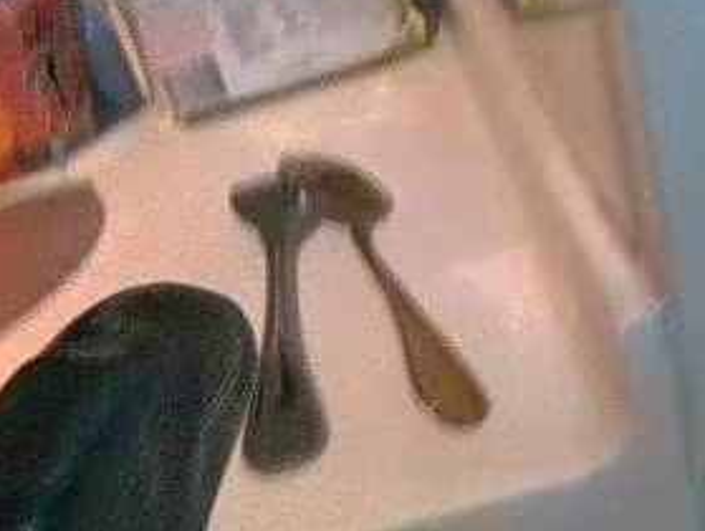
how much further is point column 370, row 72 than point column 309, row 246 from the cam
Roughly 13.5 cm.
closer one? point column 289, row 8 / point column 607, row 26
Point column 607, row 26.
Distance of point column 284, row 345 from the lens?
Roughly 28.2 cm.
how far away is point column 309, row 246 from point column 284, row 345
Roughly 5.5 cm.
Are the camera and point column 327, row 388 less than 11 cm apart? Write 1 for yes and 0 for no.
0
In this picture, how far from the camera is point column 542, row 355?
Roughly 24.3 cm.
Point column 542, row 355 to point column 289, row 8, how far?
Roughly 29.9 cm.
